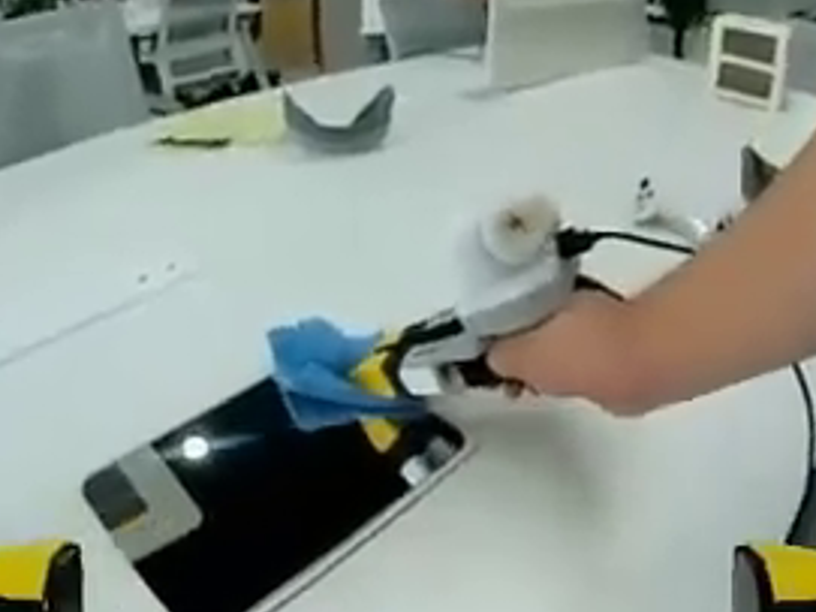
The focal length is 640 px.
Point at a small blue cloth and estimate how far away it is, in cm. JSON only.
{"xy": [317, 354], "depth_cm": 47.9}
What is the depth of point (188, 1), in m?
2.860
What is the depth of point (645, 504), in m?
0.377
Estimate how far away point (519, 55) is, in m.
1.273
